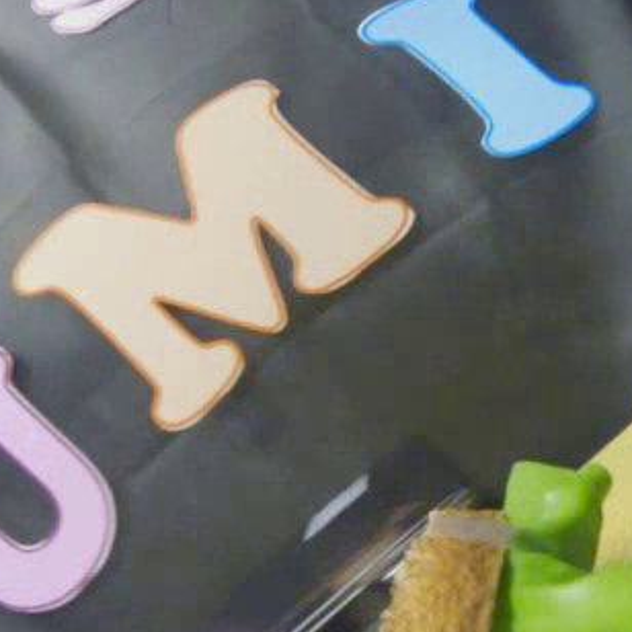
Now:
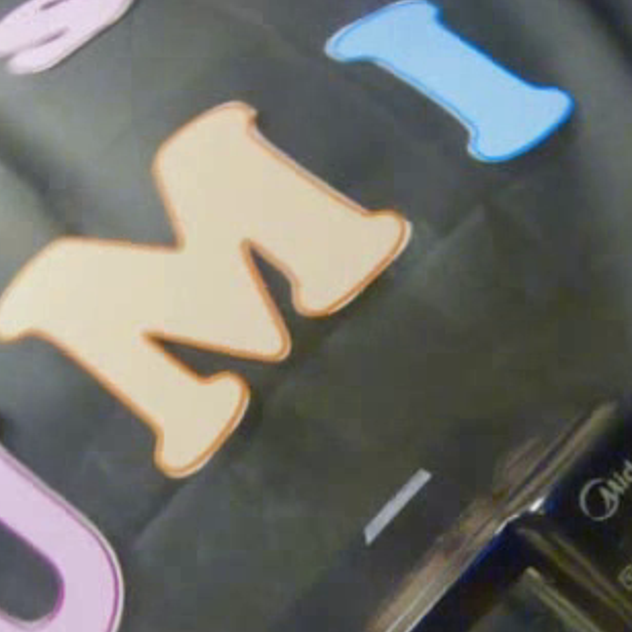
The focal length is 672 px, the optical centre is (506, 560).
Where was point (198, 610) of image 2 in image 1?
[176, 553]
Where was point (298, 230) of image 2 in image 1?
[305, 211]
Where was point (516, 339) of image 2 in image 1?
[500, 332]
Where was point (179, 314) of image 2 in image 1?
[186, 283]
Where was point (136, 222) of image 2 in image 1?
[155, 191]
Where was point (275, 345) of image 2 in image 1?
[273, 318]
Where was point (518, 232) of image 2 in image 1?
[518, 228]
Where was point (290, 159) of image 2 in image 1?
[306, 140]
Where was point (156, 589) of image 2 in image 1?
[146, 526]
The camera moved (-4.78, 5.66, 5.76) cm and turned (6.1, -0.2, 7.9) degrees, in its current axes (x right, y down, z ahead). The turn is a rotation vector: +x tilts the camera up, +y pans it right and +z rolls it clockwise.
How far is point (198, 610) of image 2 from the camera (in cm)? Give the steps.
Match in image 1: (176, 553)
Lens distortion: too large to triangulate
Depth by eye: about 62.1 cm
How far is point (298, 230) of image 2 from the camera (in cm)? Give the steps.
Match in image 1: (305, 211)
Lens distortion: too large to triangulate
Depth by eye: about 57.0 cm
